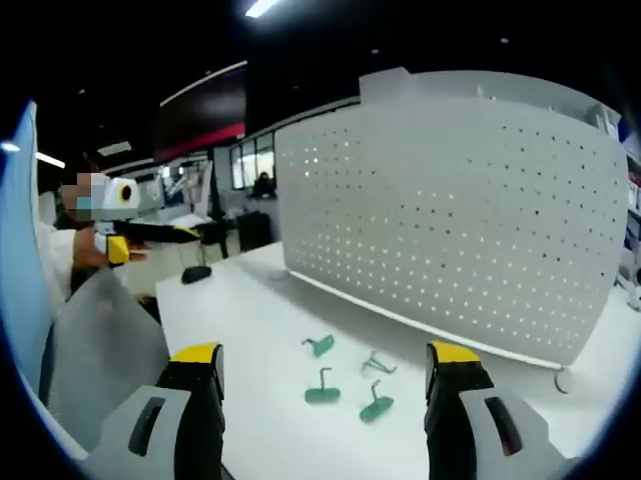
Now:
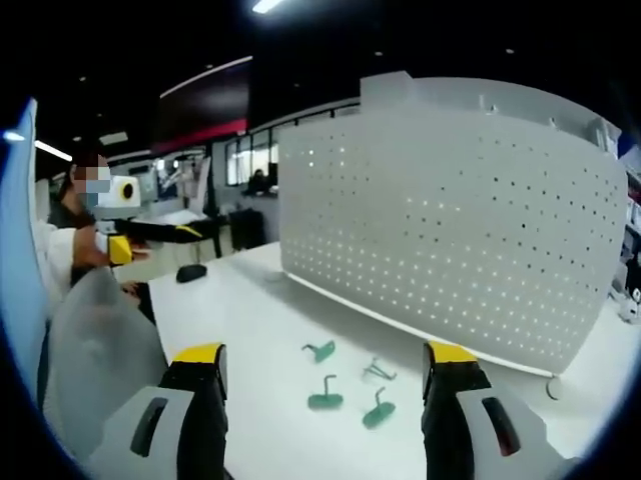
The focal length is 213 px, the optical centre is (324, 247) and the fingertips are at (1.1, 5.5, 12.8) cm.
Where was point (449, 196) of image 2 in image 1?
[448, 185]
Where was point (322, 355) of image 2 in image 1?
[321, 349]
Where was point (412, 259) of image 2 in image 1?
[411, 250]
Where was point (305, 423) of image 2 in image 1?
[302, 417]
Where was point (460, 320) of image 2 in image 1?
[461, 311]
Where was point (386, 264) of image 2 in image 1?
[384, 256]
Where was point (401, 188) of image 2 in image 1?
[402, 180]
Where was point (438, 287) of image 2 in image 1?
[437, 277]
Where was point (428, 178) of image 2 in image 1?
[426, 168]
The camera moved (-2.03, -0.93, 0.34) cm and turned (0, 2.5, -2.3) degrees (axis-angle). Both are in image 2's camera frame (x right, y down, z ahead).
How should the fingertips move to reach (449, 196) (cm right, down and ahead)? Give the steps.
In image 1: (448, 185)
Lens distortion: too large to triangulate
Estimated depth ≈ 25.4 cm
Right of the camera ≈ 17.5 cm
Down from the camera ≈ -7.1 cm
Offset = (right, down, depth) - fingertips = (17.5, -7.1, 25.4) - (1.1, 5.5, 12.8) = (16.4, -12.6, 12.6) cm
Between the fingers? no
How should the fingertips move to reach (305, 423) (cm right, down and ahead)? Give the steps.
In image 1: (302, 417)
Lens distortion: too large to triangulate
Estimated depth ≈ 18.8 cm
Right of the camera ≈ -2.2 cm
Down from the camera ≈ 21.1 cm
Offset = (right, down, depth) - fingertips = (-2.2, 21.1, 18.8) - (1.1, 5.5, 12.8) = (-3.3, 15.6, 6.0) cm
Between the fingers? no
